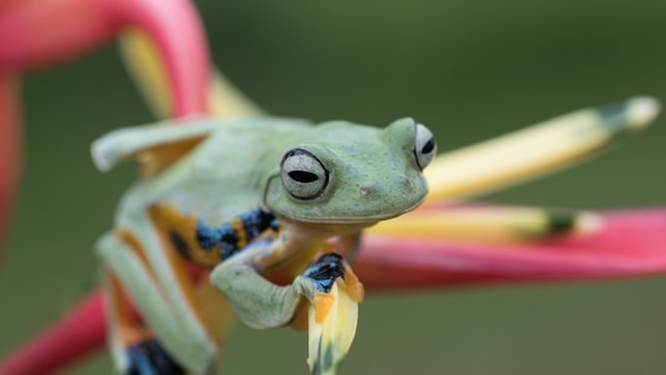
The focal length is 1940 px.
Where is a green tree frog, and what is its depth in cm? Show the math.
Position in the image: (237, 231)
Edges: (109, 321), (411, 120)
Size in the image = sqrt((411 - 109)**2 + (321 - 120)**2) = 363 px
Actual size ~ 5.2 cm
Distance from the camera = focal length * actual size / size in the image = 1940 * 5.2 / 363 = 27.8 cm
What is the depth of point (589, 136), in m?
0.314
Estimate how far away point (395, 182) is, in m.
0.256
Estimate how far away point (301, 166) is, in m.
0.259
